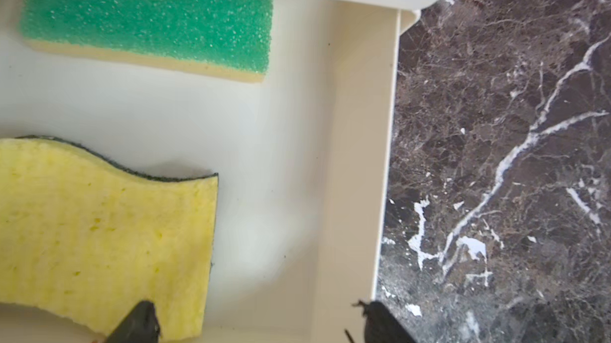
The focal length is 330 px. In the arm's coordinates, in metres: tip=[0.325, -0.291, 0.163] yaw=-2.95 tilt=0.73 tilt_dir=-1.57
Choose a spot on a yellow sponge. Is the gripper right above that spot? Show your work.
Yellow sponge: at (73, 237)
Going straight down, the gripper lands at: (233, 273)
Offset right in the image ≈ -0.072 m
Offset up in the image ≈ 0.019 m
Image right, in the arm's axes = (cos(yaw), sin(yaw)) = (cos(-2.95), sin(-2.95)) = (-0.982, -0.190)
Image up, in the arm's axes = (-sin(yaw), cos(yaw)) = (0.190, -0.982)
Move = offset right · image right + offset up · image up = -0.072 · (-0.982, -0.190) + 0.019 · (0.190, -0.982) = (0.074, -0.005) m
Target = tip + move = (0.325, -0.291) + (0.074, -0.005) = (0.399, -0.296) m
Distance to move = √(0.074² + (-0.005)²) = 0.074 m
Lined up (within 0.02 m)? 0.074 ≥ 0.02, so no
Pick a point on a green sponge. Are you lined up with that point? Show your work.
Green sponge: at (202, 30)
Going straight down, the gripper lands at: (233, 273)
Offset right in the image ≈ -0.020 m
Offset up in the image ≈ 0.110 m
Image right, in the arm's axes = (cos(yaw), sin(yaw)) = (cos(-2.95), sin(-2.95)) = (-0.982, -0.190)
Image up, in the arm's axes = (-sin(yaw), cos(yaw)) = (0.190, -0.982)
Move = offset right · image right + offset up · image up = -0.020 · (-0.982, -0.190) + 0.110 · (0.190, -0.982) = (0.041, -0.104) m
Target = tip + move = (0.325, -0.291) + (0.041, -0.104) = (0.366, -0.395) m
Distance to move = √(0.041² + (-0.104)²) = 0.112 m
Lined up (within 0.02 m)? 0.112 ≥ 0.02, so no
